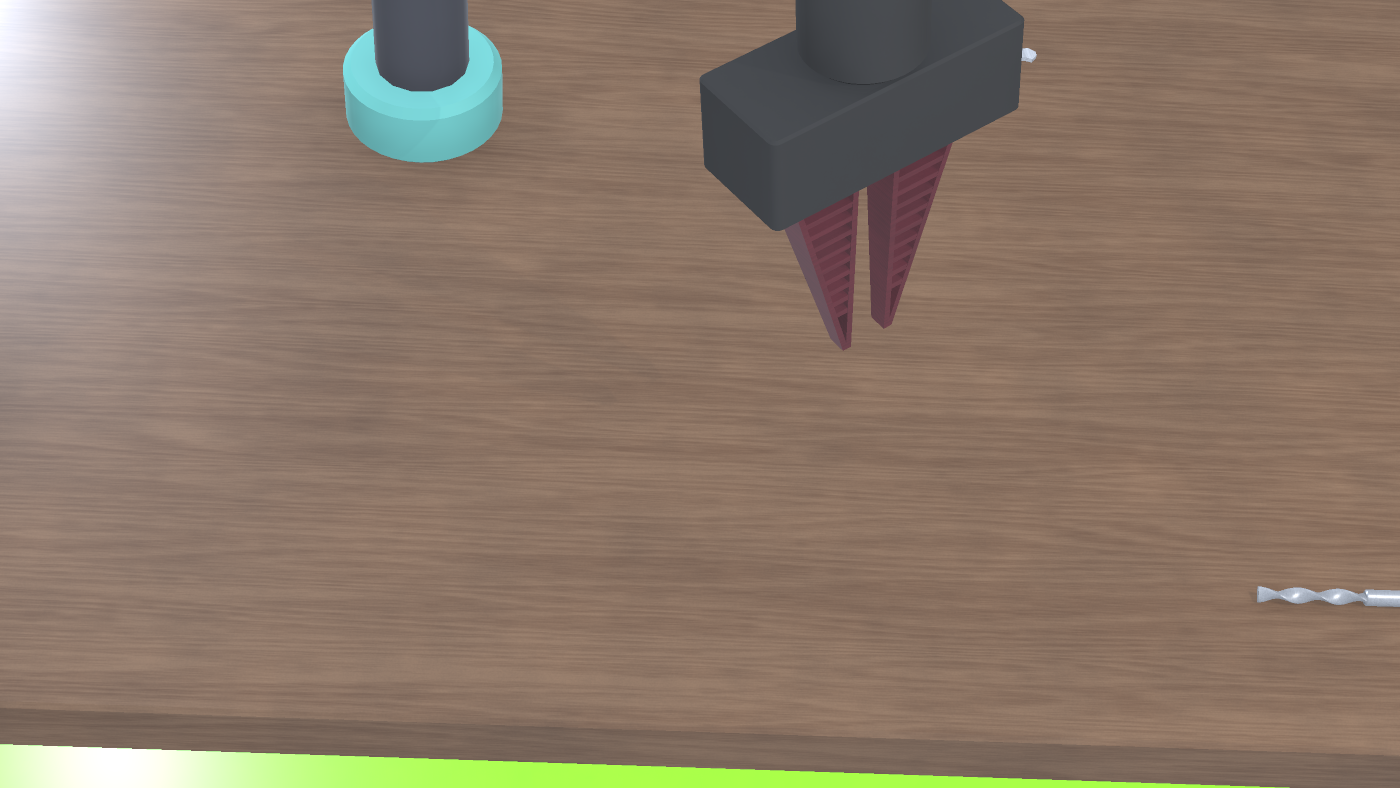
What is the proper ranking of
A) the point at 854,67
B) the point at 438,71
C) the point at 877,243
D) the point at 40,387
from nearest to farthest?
the point at 854,67
the point at 877,243
the point at 40,387
the point at 438,71

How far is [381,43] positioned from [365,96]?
27 millimetres

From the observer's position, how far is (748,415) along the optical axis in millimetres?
1118

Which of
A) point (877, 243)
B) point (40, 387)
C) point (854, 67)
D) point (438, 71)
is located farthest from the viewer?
point (438, 71)

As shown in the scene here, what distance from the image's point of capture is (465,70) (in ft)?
3.972

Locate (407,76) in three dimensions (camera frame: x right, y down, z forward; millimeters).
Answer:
(-140, -152, 1194)

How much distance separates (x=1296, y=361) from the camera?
1157mm

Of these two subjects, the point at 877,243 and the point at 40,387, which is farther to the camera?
the point at 40,387

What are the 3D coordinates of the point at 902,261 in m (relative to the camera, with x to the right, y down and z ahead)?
(0.082, -0.054, 1.012)

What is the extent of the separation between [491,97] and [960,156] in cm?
23.4

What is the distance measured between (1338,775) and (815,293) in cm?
29.3

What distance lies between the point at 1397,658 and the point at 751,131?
37.3 cm

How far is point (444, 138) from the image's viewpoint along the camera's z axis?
3.950 feet

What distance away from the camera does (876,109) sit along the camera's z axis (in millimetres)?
908

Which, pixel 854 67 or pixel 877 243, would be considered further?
pixel 877 243

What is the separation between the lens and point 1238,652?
3.423 ft

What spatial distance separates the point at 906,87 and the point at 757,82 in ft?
0.178

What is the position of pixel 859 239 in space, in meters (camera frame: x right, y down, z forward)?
(0.076, -0.074, 1.197)

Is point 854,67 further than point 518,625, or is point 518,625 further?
point 518,625

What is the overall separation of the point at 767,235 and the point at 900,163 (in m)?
0.264

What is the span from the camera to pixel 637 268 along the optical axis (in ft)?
3.861

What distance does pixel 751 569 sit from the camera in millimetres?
1060

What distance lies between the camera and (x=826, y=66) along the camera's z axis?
35.50 inches
